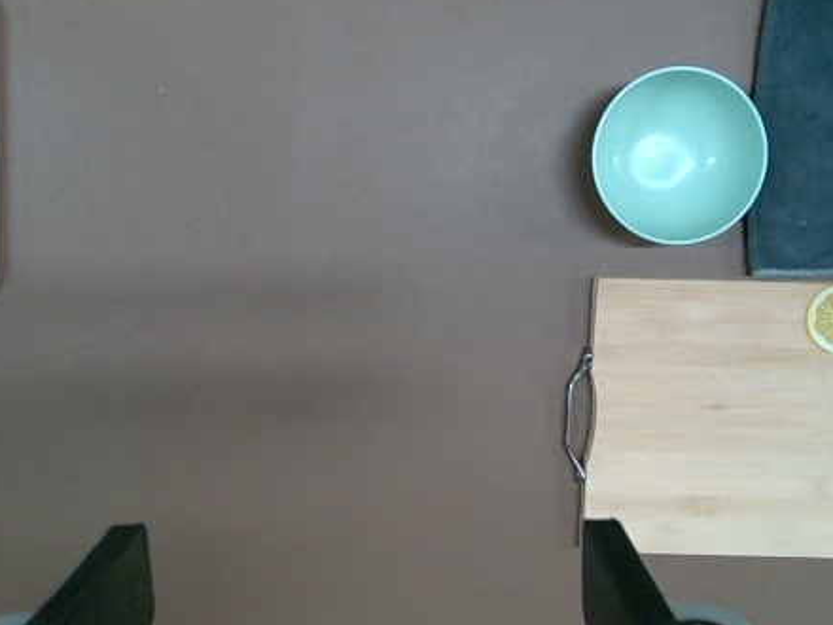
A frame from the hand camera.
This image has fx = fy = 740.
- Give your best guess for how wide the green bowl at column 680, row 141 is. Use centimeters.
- 13.0 cm
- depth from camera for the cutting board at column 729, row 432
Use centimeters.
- 61.4 cm
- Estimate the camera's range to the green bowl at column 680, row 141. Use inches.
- 23.1 in
